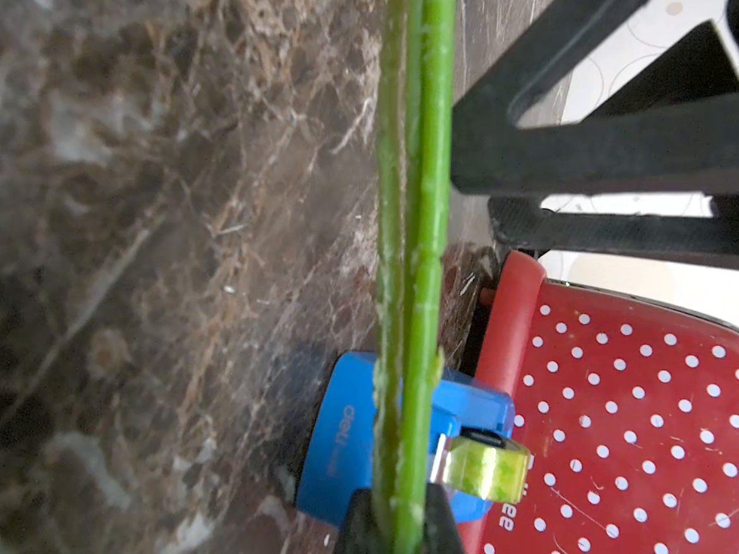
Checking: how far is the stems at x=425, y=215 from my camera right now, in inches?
About 3 inches from the camera.

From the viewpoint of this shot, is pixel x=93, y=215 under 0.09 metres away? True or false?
true

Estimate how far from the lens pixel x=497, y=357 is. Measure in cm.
It's about 27 centimetres away.

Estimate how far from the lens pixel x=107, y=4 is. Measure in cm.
It's roughly 7 centimetres from the lens.

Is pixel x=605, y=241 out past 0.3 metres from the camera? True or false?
false

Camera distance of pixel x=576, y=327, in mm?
Estimated at 260 millimetres.

